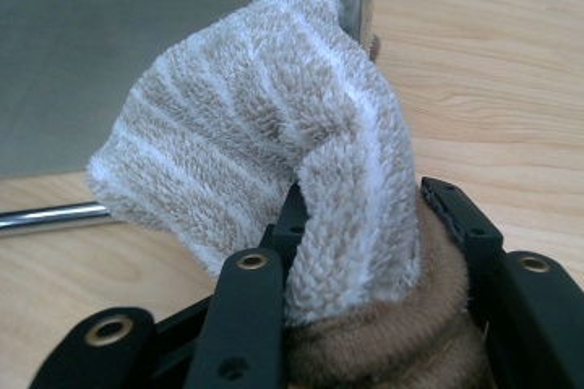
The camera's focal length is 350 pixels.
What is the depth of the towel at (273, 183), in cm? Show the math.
Real size ≈ 7.1 cm
Edge pixels: (180, 240), (400, 108)
Size in the image = √((400 − 180)² + (240 − 108)²) = 257 px
Depth = focal length × real size / size in the image = 350 × 7.1 / 257 = 9.7 cm
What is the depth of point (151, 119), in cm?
10.1
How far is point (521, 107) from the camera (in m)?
0.203
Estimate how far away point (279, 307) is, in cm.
6.1
